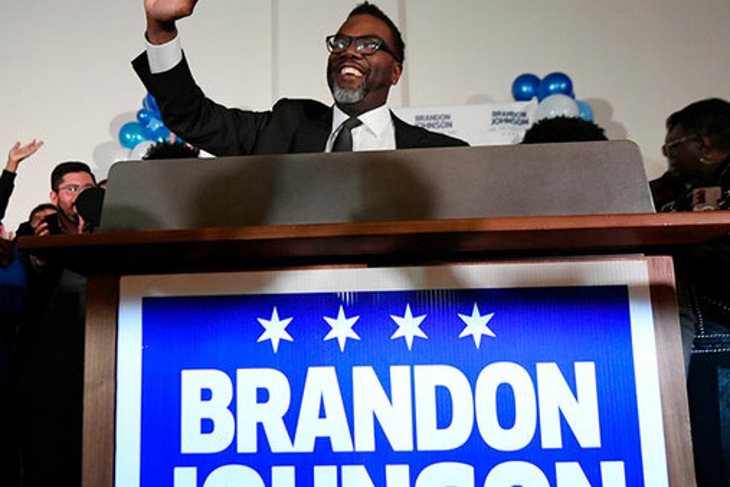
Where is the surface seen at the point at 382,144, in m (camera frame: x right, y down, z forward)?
(0.04, -0.25, 2.04)

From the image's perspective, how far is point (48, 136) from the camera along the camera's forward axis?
5.16 metres

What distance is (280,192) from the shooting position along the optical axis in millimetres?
1345

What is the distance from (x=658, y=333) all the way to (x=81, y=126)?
4.66m

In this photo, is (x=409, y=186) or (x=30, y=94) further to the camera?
(x=30, y=94)

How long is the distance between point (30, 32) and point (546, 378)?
503 centimetres

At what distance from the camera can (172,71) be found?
6.18ft

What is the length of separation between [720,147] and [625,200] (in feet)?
4.67

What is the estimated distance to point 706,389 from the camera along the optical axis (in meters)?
2.22

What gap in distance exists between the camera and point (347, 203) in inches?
52.7

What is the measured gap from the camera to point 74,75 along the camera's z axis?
5.23 metres

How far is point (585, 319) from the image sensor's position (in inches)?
48.8

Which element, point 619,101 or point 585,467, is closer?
point 585,467

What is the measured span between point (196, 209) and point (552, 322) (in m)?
0.60

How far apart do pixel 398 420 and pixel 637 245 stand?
0.46 metres

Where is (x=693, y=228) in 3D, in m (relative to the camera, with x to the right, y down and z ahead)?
(0.46, -0.02, 1.17)

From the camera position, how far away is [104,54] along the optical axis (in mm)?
5268

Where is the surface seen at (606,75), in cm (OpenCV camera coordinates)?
(153, -106, 528)

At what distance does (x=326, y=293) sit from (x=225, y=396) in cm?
22

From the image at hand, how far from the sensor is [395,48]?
2.20 metres

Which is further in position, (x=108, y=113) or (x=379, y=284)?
(x=108, y=113)
